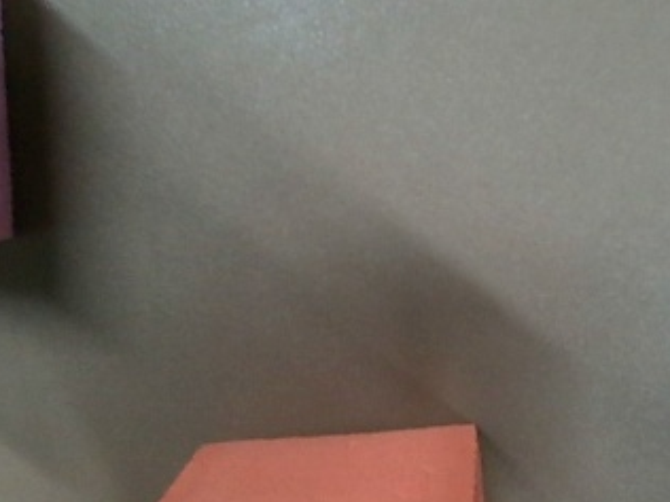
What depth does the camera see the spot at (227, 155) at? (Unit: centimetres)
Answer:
Looks like 17.6 centimetres.
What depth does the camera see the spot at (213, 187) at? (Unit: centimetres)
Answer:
Looks like 17.8 centimetres.
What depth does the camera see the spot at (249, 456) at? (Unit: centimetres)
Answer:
Looks like 17.6 centimetres.
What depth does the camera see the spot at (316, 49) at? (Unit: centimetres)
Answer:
Looks like 16.9 centimetres.
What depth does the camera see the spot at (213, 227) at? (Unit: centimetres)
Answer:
Looks like 17.9 centimetres.
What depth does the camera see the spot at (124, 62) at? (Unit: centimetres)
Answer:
Looks like 17.7 centimetres.
